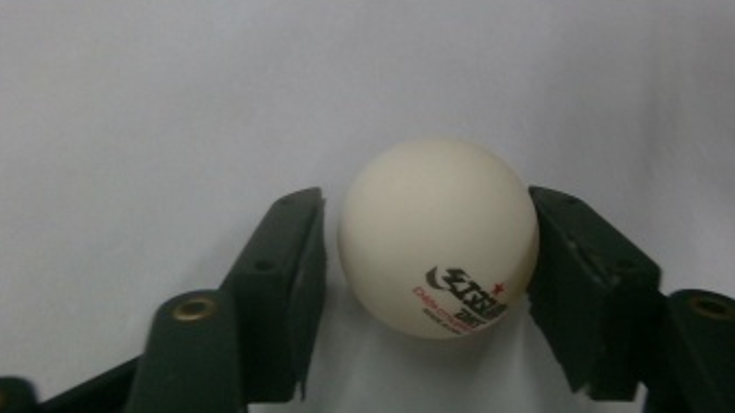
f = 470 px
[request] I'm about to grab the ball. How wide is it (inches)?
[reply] 1.2
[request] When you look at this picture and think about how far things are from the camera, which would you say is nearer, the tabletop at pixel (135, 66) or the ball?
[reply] ball
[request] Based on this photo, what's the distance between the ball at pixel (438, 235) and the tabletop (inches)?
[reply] 4.6
